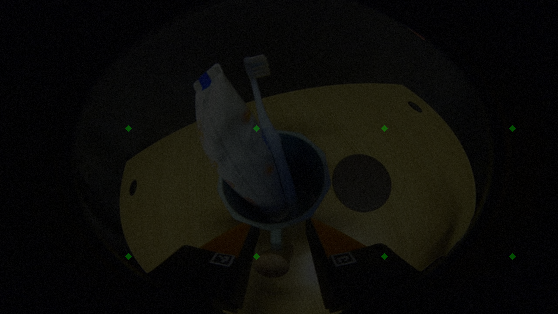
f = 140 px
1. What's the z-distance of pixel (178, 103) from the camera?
23.1 cm
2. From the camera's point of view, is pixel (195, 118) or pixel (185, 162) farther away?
pixel (195, 118)
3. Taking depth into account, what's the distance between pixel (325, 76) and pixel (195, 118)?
35.2 cm
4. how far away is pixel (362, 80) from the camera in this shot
28.2 cm
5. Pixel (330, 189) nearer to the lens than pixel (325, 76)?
yes
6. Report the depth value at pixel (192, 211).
20.3 cm
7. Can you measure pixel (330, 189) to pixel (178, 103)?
36.9 cm
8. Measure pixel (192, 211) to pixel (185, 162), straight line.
12.6 cm
